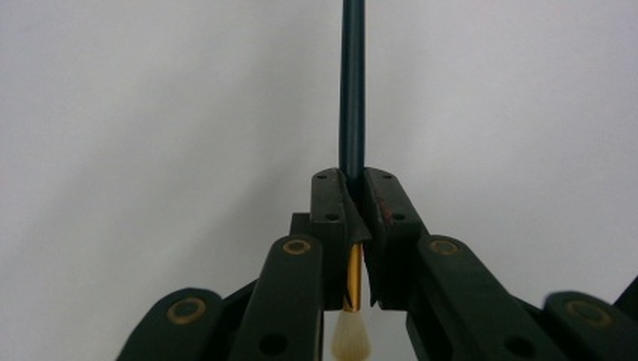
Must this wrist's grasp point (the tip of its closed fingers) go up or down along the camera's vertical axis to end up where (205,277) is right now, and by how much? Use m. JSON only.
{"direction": "down", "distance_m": 0.039}

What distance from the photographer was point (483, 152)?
14.8 centimetres

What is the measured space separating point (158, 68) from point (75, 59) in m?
0.039

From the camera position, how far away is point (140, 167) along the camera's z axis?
0.492 ft

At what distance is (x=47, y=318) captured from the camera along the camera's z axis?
0.499 feet

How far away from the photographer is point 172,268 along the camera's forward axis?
15.1 cm

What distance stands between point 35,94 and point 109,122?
0.120 feet

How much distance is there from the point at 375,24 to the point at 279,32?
44 mm

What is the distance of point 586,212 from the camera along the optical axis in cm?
14.8

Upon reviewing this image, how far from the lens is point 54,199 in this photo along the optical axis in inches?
5.94

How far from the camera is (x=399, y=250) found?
0.070 m

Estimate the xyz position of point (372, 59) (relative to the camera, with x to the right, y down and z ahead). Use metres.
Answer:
(0.025, -0.055, 0.147)

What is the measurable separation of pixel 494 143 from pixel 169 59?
6.04 inches

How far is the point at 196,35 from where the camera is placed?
5.81 inches

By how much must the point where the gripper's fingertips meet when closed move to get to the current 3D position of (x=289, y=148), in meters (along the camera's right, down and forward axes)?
(-0.023, -0.021, 0.037)

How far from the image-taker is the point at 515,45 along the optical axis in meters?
0.146

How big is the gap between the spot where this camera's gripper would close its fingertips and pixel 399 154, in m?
0.049

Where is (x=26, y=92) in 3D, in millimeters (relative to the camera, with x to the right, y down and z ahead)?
(-135, -41, 150)

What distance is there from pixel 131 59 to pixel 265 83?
63 mm

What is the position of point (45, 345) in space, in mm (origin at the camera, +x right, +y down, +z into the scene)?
(-128, 78, 152)

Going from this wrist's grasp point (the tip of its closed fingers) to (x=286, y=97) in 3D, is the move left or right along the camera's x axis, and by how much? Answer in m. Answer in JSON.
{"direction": "left", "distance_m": 0.025}

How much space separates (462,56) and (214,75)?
0.113 m
